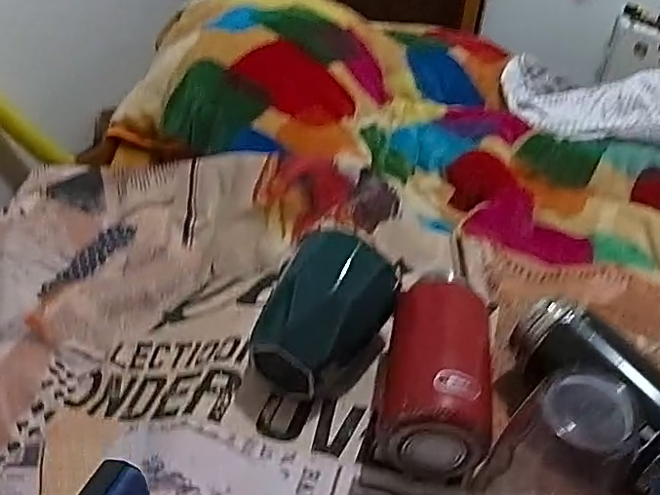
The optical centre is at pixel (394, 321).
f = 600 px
**Question:** Give three numbers, x, y, z, in cm: the position of the dark green cup relative to the camera, with axes x right, y down, z forward.
**Answer:** (-4.5, 1.1, 33.0)

